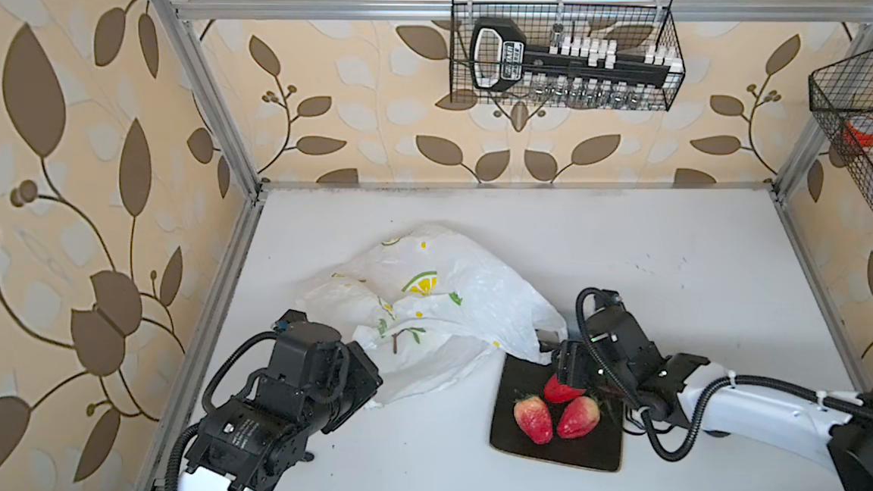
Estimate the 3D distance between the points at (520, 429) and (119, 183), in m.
0.714
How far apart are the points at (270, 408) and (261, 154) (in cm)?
80.2
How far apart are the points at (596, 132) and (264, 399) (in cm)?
84.9
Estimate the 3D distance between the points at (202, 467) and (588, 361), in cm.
51.2
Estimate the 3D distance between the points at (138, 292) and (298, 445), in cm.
52.7
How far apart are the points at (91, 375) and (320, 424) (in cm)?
41.9
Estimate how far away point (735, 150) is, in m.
1.192
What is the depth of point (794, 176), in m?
1.206
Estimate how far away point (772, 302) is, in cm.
103.6
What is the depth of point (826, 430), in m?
0.477
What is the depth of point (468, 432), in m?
0.878
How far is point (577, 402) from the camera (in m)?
0.868
